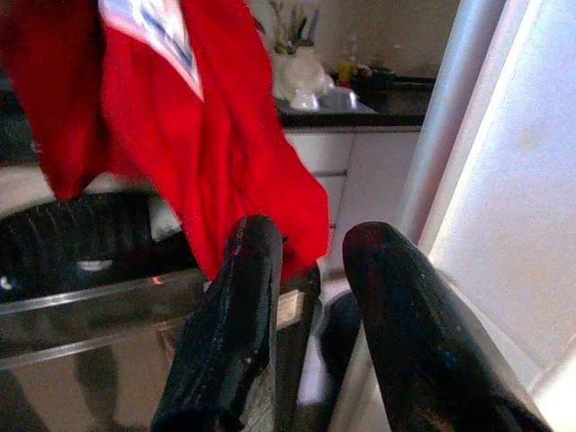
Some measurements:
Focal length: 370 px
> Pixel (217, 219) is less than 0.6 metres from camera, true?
Yes.
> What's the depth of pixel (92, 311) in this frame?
Somewhere near 32.6 centimetres.
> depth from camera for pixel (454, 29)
That's 24.1 centimetres.
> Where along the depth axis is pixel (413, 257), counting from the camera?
Pixel (413, 257) sits about 7.7 centimetres away.
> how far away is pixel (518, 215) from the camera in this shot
Estimated at 21.7 centimetres.
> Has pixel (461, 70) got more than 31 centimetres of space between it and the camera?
No.
